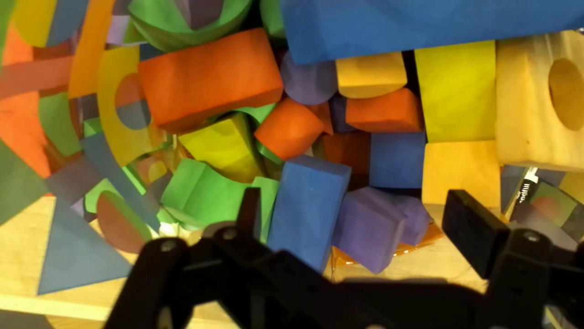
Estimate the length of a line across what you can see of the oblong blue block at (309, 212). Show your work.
Physical span ≈ 3.9 cm
Opposite edges: (275, 203), (336, 220)
Span in the image = √((336 − 275)² + (220 − 203)²) = 63 px
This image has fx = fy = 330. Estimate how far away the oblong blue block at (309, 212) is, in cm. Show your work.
Distance = focal length × physical span / span in the image = 330 × 3.9 / 63 = 20.4 cm
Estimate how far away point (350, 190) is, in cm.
25.6
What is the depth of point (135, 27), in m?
0.184
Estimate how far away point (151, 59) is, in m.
0.182
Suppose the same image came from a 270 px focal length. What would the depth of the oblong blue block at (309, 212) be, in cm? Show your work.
Distance = focal length × physical span / span in the image = 270 × 3.9 / 63 = 16.7 cm
